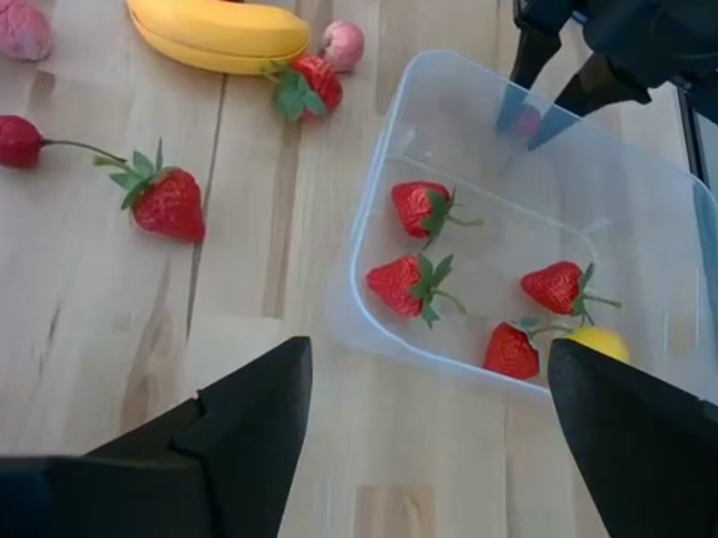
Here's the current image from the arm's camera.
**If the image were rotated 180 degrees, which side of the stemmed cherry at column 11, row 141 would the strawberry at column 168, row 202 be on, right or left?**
left

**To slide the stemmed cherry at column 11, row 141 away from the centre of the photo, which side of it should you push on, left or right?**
right

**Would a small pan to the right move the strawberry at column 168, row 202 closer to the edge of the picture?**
yes

